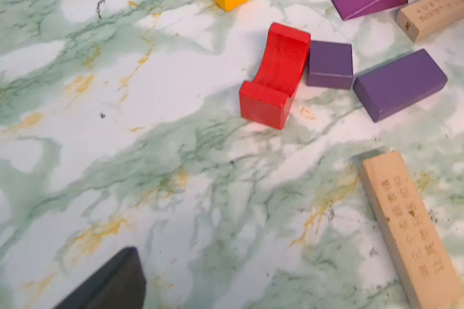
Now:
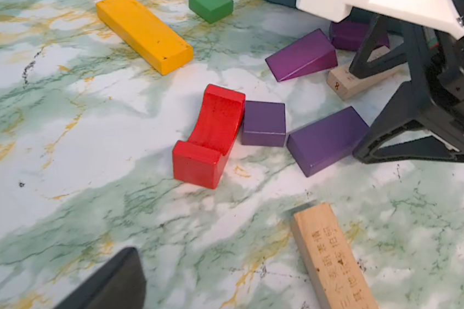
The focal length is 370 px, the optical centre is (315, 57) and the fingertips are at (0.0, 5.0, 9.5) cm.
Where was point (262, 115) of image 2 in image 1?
[328, 56]
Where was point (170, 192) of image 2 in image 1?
[238, 130]
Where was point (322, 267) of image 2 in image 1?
[392, 216]
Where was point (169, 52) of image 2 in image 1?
out of view
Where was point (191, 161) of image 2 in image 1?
[257, 102]
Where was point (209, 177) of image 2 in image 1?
[276, 118]
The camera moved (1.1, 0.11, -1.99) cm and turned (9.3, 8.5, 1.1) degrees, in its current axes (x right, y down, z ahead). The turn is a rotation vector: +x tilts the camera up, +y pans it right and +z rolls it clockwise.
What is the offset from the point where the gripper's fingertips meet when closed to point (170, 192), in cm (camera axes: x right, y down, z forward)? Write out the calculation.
Same point in image 1: (238, 130)
Lens distortion: small, but non-square pixels can throw off triangulation
Depth by eye ≈ 23.3 cm
Right of the camera ≈ -9.2 cm
Down from the camera ≈ 8.0 cm
From the fingertips = (right, down, depth) − fingertips = (-9.2, 8.0, 23.3) − (0.0, 5.0, 9.5) = (-9.2, 3.0, 13.8) cm
Would the fingertips close on that exact spot? no
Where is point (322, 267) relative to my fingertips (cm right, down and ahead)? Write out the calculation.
Same point in image 1: (392, 216)
Lens distortion: small
Without the rotation = (392, 216) rotated by (-9.3, -8.5, -1.1) degrees = (344, 288)
Shift in x = 344 − 322 = 22 px
Pixels from centre = 344 − 315 = 29 px
Depth = (focal length × move right − pixels from centre × move ahead) / shift = (370 × 1.1 − 29 × (-1.99)) / 22 = (407 − (-57.71)) / 22 = 464.71 / 22 = 21.1 cm
Right of the camera ≈ 0.4 cm
Down from the camera ≈ 11.3 cm
From the fingertips = (right, down, depth) − fingertips = (0.4, 11.3, 21.1) − (0.0, 5.0, 9.5) = (0.4, 6.3, 11.6) cm
Would the fingertips close on that exact spot? no
